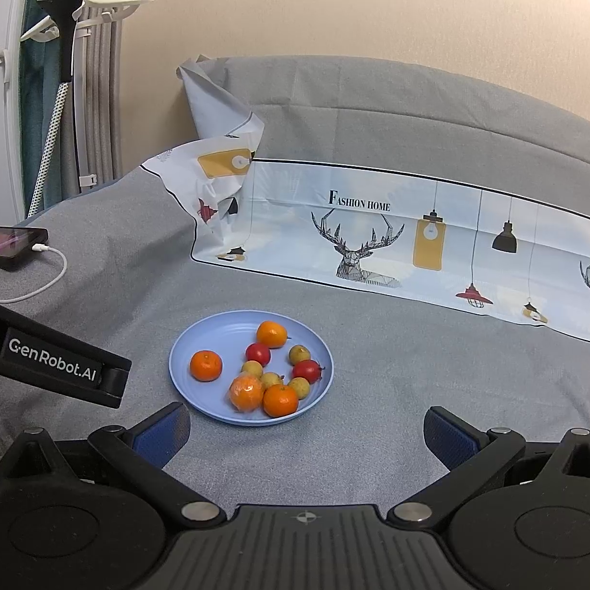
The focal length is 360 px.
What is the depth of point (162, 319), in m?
0.492
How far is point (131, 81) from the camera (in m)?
0.806
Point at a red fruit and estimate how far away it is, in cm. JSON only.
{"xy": [258, 353], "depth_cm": 42.7}
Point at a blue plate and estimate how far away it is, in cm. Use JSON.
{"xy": [226, 333], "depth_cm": 47.2}
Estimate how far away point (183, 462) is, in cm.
30.9
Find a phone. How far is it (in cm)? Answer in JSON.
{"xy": [4, 247], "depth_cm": 28.8}
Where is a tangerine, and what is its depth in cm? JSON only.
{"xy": [205, 364], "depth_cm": 39.3}
